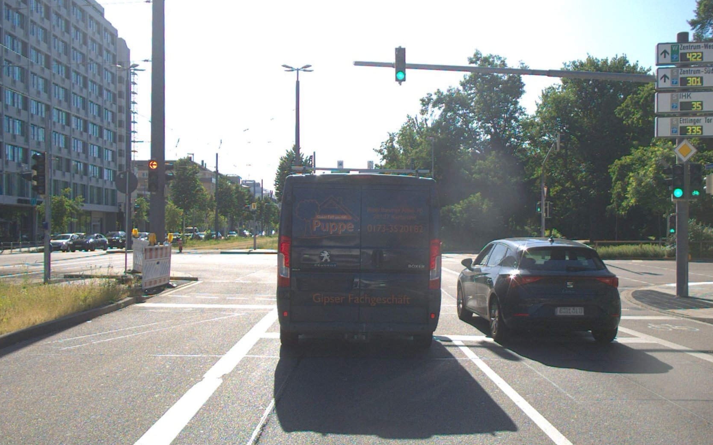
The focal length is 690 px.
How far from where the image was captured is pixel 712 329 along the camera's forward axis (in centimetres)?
1110

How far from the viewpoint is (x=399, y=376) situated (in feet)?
23.9

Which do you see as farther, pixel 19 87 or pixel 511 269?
pixel 19 87

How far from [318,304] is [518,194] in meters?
56.9

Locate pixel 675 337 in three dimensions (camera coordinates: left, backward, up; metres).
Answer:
(-4.78, -10.23, -1.65)

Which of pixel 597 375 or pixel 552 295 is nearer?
pixel 597 375

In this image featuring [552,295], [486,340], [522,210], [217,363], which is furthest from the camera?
[522,210]

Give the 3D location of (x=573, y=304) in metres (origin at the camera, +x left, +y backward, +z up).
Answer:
(-2.84, -8.99, -1.03)

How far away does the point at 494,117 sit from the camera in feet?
226

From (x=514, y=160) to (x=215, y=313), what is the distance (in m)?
53.6

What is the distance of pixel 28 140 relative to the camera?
3080 inches

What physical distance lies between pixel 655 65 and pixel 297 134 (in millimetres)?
34199

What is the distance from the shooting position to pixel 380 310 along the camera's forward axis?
322 inches

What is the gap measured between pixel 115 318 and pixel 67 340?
2.60 meters

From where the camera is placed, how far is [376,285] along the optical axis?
27.0 feet

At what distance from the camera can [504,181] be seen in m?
63.3

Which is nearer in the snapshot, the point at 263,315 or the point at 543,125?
the point at 263,315

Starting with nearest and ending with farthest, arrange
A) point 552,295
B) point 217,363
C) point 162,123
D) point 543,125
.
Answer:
point 217,363 < point 552,295 < point 162,123 < point 543,125

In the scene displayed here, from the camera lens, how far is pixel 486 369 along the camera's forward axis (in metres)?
7.58

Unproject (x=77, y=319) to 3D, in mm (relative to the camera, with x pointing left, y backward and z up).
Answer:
(4460, -11159, -1484)

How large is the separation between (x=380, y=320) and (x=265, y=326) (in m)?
3.31

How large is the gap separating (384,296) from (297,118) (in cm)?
4151

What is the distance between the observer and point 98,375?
7164 millimetres
